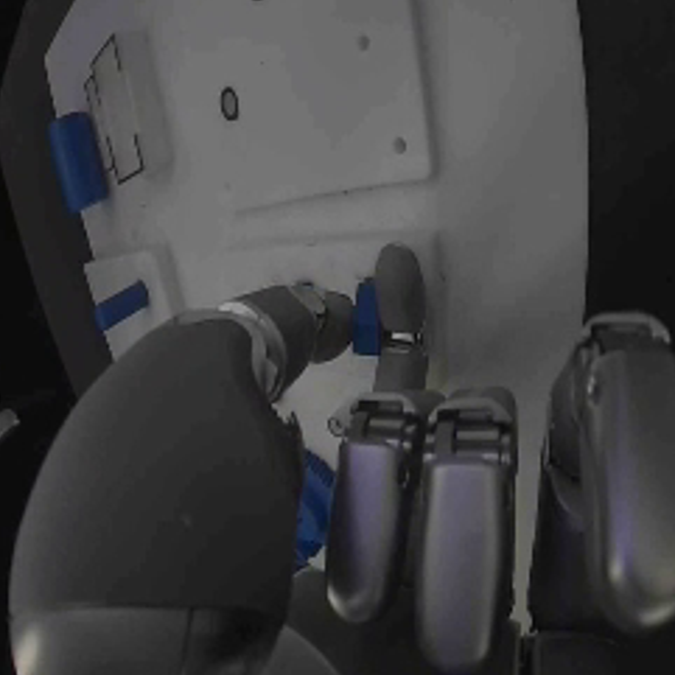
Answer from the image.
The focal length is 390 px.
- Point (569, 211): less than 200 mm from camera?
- yes
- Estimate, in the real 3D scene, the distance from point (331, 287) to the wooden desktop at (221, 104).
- I'd need a view that shows the wooden desktop, and this one doesn't.
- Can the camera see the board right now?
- yes
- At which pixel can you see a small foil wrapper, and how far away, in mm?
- I don't see the small foil wrapper anywhere in the frame.
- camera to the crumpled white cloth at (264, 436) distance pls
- I don't see any crumpled white cloth in this image.
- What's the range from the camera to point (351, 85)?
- I'd say 122 mm.
